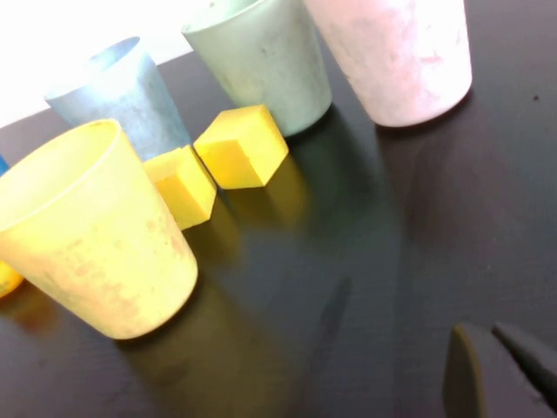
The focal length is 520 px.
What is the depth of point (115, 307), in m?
0.23
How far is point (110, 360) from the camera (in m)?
0.24
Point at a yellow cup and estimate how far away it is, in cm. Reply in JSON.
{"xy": [91, 231], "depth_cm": 20.0}
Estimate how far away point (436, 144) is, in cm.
25.8
